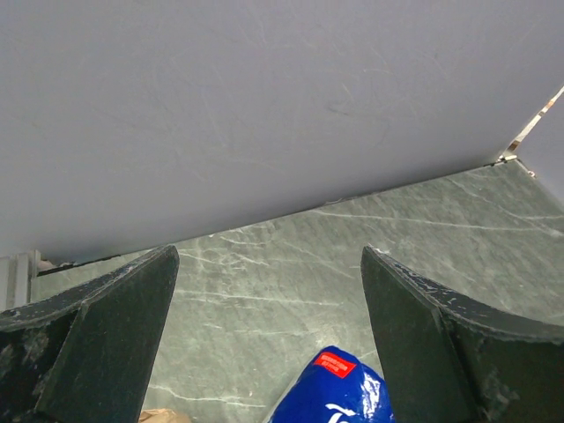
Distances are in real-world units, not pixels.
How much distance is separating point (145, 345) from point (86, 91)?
0.220 meters

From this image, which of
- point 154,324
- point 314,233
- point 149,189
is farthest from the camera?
point 314,233

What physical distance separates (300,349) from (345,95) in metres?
0.265

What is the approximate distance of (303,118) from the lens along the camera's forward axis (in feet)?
1.172

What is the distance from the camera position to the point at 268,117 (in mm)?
339

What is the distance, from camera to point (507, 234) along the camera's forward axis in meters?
0.475

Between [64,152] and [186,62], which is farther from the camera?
[64,152]

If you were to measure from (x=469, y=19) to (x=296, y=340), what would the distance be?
14.28 inches

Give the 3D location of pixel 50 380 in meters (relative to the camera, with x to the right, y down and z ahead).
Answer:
(-0.044, 0.032, 0.065)

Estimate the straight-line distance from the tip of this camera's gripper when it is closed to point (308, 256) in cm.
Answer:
27.8

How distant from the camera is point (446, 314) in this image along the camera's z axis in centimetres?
8.1

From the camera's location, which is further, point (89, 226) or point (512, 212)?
point (512, 212)

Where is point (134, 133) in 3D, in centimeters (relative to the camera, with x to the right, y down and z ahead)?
(-12.8, -7.0, 30.1)

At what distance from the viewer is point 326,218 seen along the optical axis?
0.459 meters

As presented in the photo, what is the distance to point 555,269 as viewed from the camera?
450mm

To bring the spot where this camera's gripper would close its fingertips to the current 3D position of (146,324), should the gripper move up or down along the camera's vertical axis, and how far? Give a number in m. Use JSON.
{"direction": "down", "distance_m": 0.018}

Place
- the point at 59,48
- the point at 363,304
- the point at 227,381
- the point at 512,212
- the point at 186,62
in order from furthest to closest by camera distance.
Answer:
the point at 512,212 → the point at 363,304 → the point at 227,381 → the point at 186,62 → the point at 59,48

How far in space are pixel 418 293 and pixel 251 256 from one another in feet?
1.077

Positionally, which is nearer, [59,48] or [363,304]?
[59,48]

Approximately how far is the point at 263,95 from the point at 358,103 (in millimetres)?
111

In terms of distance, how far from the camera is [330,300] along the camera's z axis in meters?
0.392

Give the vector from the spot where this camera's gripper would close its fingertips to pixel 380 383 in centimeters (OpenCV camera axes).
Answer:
(7.1, 10.5, 10.0)

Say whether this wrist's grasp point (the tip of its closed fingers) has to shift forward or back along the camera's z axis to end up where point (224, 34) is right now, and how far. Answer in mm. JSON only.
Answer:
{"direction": "forward", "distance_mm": 109}

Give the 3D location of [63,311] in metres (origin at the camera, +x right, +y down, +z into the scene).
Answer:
(-0.047, 0.021, 0.074)

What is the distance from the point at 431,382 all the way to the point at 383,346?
0.036m

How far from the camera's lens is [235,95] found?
1.004ft

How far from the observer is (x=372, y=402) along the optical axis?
24.0 cm
